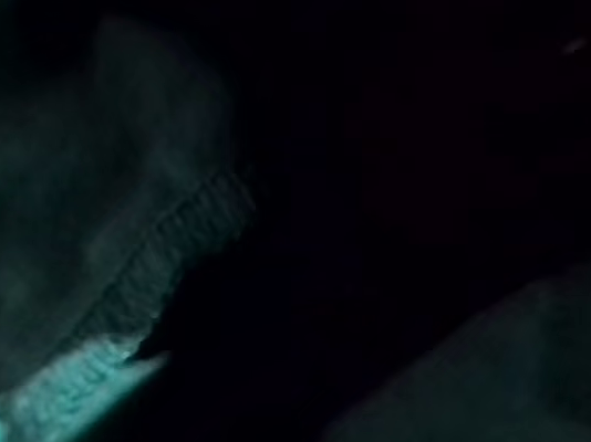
Give the depth of pixel (54, 422) relative to the camera. -> That's 7 cm.
Give the depth of pixel (106, 330) relative to the camera. -> That's 8 cm.
Give the depth of pixel (538, 309) relative to the camera. -> That's 9 cm.
Give the depth of pixel (534, 309) relative to the camera. -> That's 9 cm.
